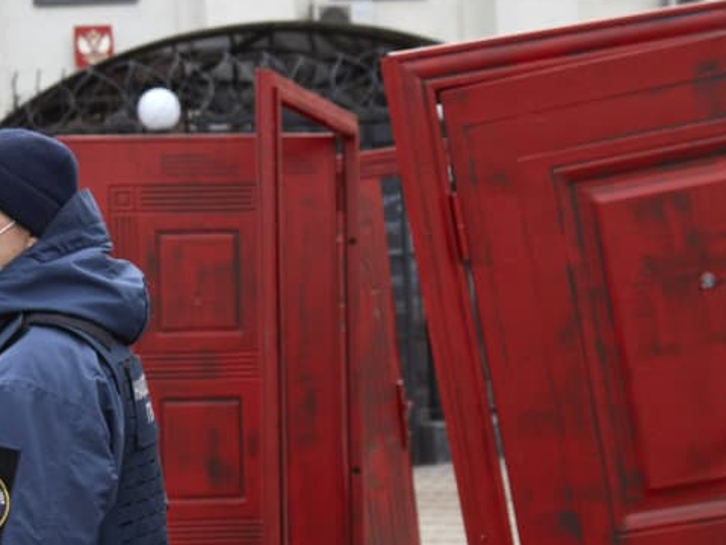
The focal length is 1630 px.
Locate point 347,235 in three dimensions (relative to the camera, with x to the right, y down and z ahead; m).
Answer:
(-0.06, -0.13, 5.72)

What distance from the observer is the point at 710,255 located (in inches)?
130

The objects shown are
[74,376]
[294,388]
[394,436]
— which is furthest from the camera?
[394,436]

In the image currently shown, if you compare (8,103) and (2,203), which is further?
(8,103)

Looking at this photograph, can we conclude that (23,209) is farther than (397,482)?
No

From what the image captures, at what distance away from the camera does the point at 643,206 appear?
3.28 metres

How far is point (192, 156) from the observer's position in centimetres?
584

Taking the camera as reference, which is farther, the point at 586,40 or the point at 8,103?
the point at 8,103

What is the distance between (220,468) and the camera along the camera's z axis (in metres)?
5.85

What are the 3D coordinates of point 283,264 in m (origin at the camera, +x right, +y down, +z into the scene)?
(-0.27, -0.03, 5.50)

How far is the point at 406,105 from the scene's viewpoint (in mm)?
3295

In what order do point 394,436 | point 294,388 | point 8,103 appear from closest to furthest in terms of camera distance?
1. point 294,388
2. point 394,436
3. point 8,103

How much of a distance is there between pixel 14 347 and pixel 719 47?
147cm

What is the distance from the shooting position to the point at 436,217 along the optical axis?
3.33m

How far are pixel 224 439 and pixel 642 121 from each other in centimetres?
292

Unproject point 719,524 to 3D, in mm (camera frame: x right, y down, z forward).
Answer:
(682, 486, 3310)

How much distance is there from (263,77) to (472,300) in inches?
64.7

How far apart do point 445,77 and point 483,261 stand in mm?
373

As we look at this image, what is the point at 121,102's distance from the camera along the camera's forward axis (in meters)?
13.4

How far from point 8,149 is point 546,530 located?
4.27ft

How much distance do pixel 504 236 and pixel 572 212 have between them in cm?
14

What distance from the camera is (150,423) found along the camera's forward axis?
125 inches

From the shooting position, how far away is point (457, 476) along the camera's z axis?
3.50m
